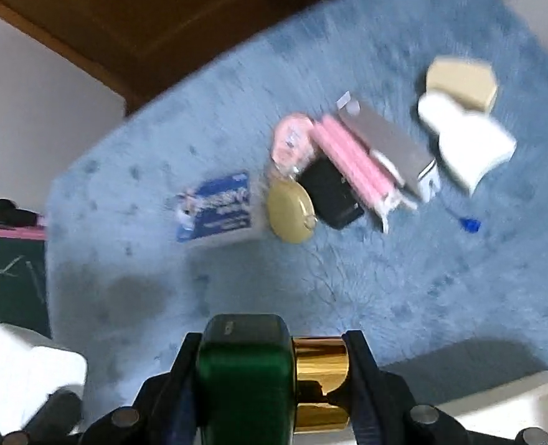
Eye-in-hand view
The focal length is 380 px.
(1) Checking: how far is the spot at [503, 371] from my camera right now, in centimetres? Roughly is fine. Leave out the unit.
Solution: 22
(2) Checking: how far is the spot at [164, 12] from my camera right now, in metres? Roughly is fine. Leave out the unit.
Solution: 1.15
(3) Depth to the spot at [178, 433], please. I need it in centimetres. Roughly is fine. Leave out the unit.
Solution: 7
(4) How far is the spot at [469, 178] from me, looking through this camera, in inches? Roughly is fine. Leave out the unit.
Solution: 10
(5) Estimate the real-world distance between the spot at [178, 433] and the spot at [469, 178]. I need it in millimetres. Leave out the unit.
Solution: 250
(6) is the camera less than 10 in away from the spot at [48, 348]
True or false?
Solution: true
